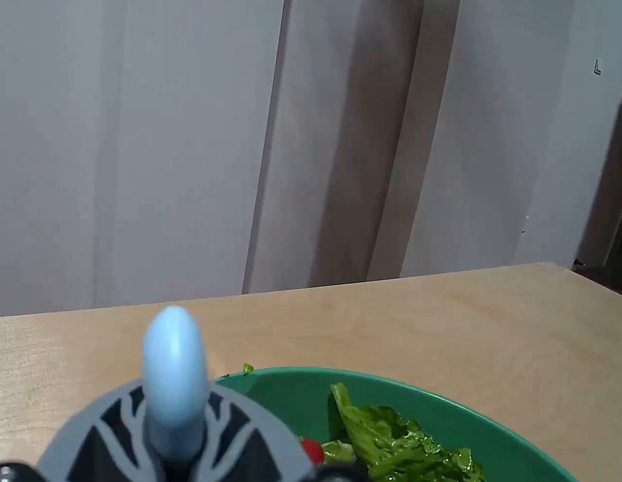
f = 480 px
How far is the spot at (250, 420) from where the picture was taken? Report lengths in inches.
3.9
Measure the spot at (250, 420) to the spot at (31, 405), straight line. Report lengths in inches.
11.3
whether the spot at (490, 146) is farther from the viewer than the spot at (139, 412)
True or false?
True
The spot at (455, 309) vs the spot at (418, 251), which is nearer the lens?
spot at (455, 309)
